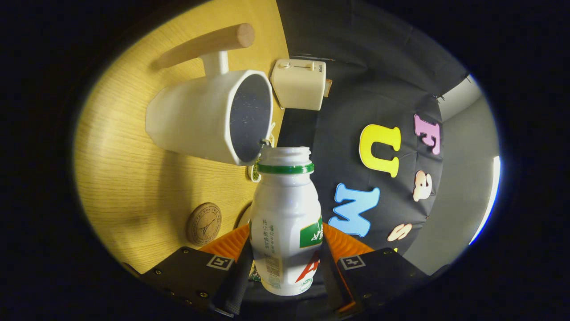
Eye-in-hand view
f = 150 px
quick q: the white plastic bottle at pixel (285,214) under 200 millimetres from the cam? Reply YES or NO.
YES
Who's closer to the camera, the cream toaster at pixel (299,84) or the round brown coaster at pixel (204,224)?
the round brown coaster
what is distance of the spot at pixel (282,265) to the camera
85 millimetres
Is the distance from the camera to the spot at pixel (211,169) smaller than the distance from the camera to the spot at pixel (393,177)? Reply YES or NO.
YES
is the spot at pixel (374,163) nearer to camera compared to the spot at pixel (273,229)
Reply YES or NO.
NO
How far away from the viewer does the spot at pixel (337,67) sit?
673 millimetres
how far away is the spot at pixel (287,121) from the camera in this shot
708 millimetres
